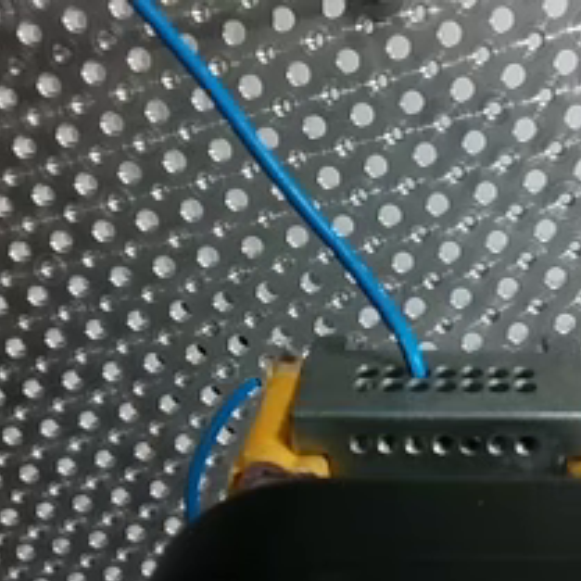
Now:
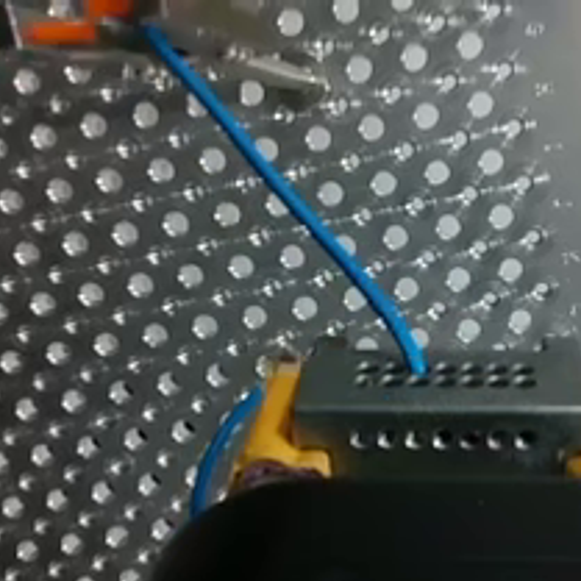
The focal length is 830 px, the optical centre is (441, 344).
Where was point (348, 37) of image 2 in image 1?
out of view
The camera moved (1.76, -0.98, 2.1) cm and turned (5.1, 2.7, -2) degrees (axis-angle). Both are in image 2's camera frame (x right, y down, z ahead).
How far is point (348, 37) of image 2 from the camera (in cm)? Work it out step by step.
In image 1: out of view, so can't triangulate
Depth by eye ≈ 29.6 cm
